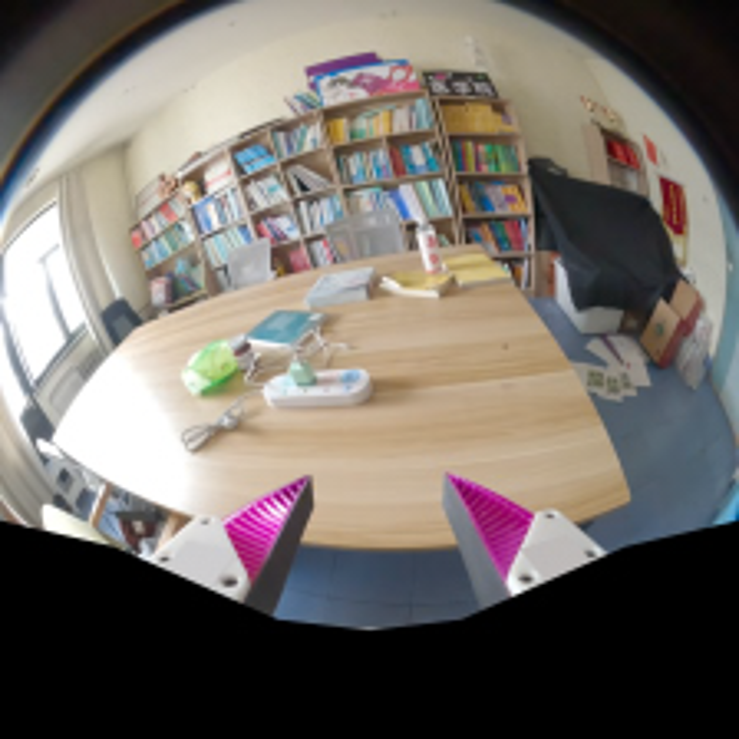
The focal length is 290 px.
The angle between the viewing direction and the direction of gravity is 53 degrees.
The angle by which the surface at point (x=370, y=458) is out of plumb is 90 degrees.
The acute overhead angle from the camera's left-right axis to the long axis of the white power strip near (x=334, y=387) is 7 degrees.
